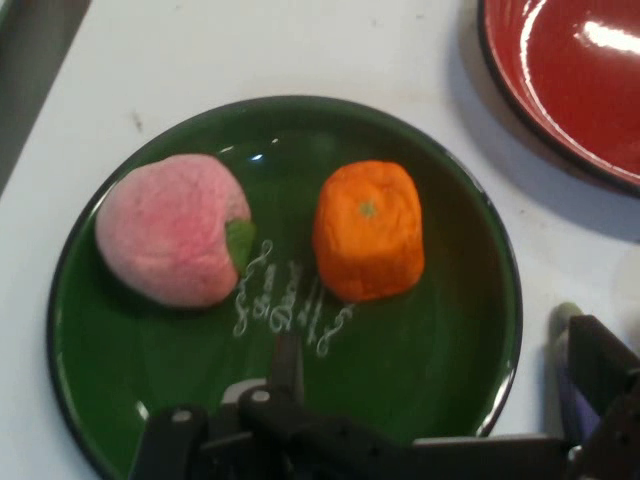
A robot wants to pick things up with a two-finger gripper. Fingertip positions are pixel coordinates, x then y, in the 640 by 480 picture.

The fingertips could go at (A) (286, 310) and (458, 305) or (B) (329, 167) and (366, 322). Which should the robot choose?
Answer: B

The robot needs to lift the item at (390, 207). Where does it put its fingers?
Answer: [[293, 249], [434, 228]]

